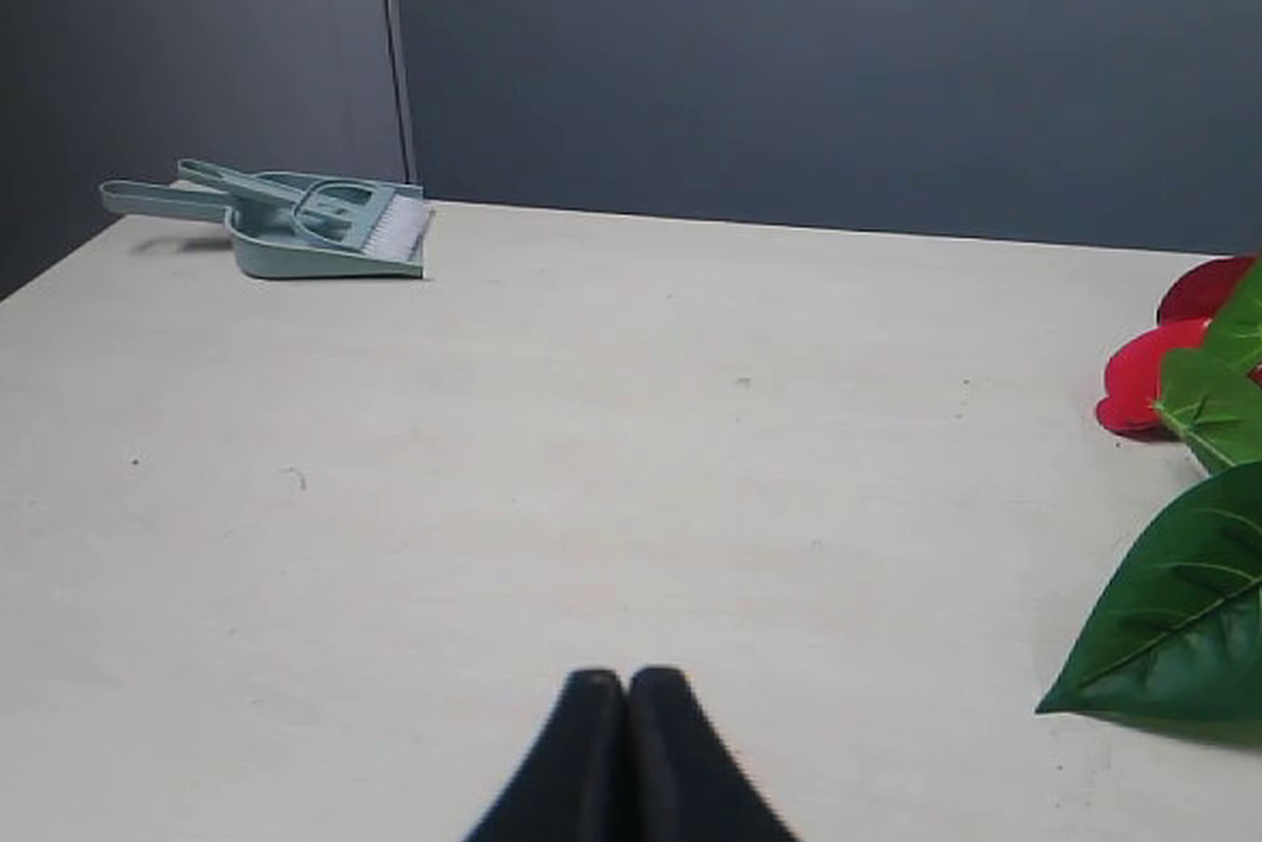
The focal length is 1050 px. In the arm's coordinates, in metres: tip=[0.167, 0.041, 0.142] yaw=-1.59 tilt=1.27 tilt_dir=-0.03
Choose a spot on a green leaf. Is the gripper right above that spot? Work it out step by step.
Green leaf: pixel (1205, 604)
Spot straight below the gripper: below the image
Gap right in the image ~ 0.190 m
Gap up in the image ~ 0.163 m
Image right, in the arm's axes = (cos(yaw), sin(yaw)) = (cos(-1.59), sin(-1.59)) = (-0.019, -1.000)
Image up, in the arm's axes = (-sin(yaw), cos(yaw)) = (1.000, -0.019)
Move = gap right * image right + gap up * image up = 0.190 * (-0.019, -1.000) + 0.163 * (1.000, -0.019) = (0.159, -0.193) m
Target = tip + move = (0.167, 0.041) + (0.159, -0.193) = (0.326, -0.152) m
Length of the move = sqrt(0.159**2 + (-0.193)**2) = 0.250 m
Lined up (within 0.02 m)? 0.250 >= 0.02, so no
